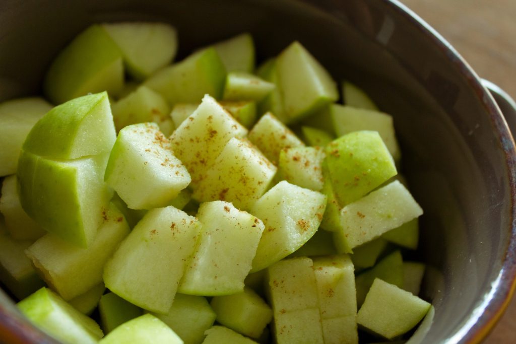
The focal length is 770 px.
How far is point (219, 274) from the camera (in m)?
0.193
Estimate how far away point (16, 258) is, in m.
0.198
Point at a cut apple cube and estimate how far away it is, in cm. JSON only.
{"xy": [153, 259], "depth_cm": 19.1}
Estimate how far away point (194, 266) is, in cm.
19.3
